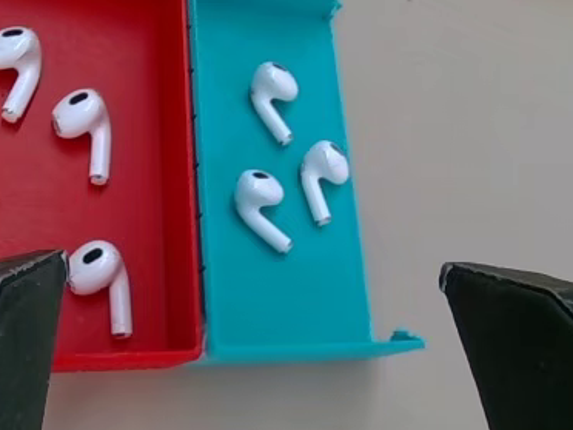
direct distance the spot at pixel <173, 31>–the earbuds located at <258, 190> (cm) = 6.3
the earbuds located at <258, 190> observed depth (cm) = 21.4
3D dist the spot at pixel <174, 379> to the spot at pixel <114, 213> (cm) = 5.8
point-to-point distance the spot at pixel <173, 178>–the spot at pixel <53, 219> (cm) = 4.1
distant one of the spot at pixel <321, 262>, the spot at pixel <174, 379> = spot at pixel <321, 262>
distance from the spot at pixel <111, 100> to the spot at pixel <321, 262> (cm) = 9.5
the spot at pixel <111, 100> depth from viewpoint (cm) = 21.4
